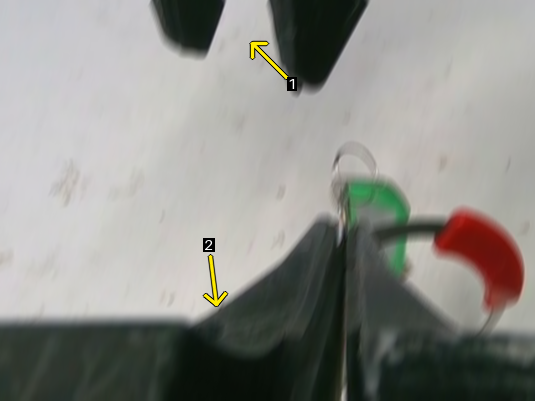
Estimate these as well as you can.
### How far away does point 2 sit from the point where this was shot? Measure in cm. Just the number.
32.2

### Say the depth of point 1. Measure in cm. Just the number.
46.8

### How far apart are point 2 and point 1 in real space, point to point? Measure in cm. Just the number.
24.5

